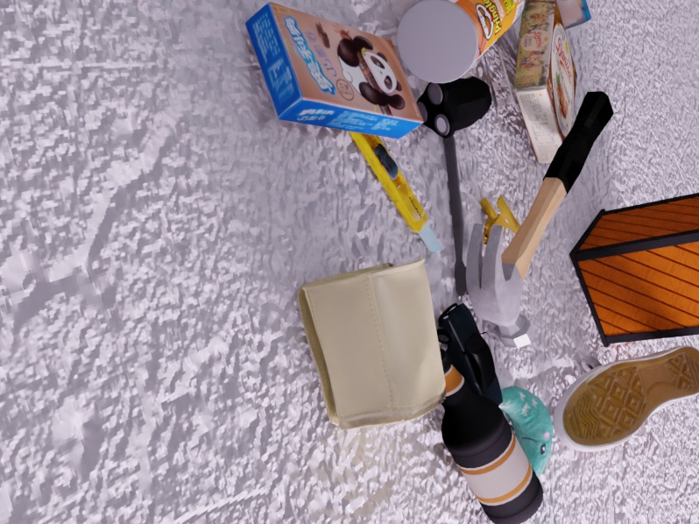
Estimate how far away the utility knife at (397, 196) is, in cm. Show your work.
Edges: (363, 134), (438, 252)
Physical span across the view ≈ 12.7 cm
Apparent span = √((438 - 363)² + (252 - 134)²) = 140 px
Focal length ≈ 800 px
Depth = focal length × physical span / apparent span = 800 × 12.7 / 140 = 72.6 cm
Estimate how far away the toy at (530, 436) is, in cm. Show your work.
Edges: (502, 388), (544, 468)
Physical span across the view ≈ 9.2 cm
Apparent span = √((544 - 502)² + (468 - 388)²) = 90 px
Depth = focal length × physical span / apparent span = 800 × 9.2 / 90 = 81.8 cm
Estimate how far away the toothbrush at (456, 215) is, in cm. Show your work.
Edges: (450, 135), (463, 295)
Physical span across the view ≈ 16.2 cm
Apparent span = √((463 - 450)² + (295 - 135)²) = 161 px
Depth = focal length × physical span / apparent span = 800 × 16.2 / 161 = 80.5 cm
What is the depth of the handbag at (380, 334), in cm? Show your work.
Edges: (359, 269), (390, 423)
Physical span across the view ≈ 12.3 cm
Apparent span = √((390 - 359)² + (423 - 269)²) = 157 px
Depth = focal length × physical span / apparent span = 800 × 12.3 / 157 = 62.7 cm
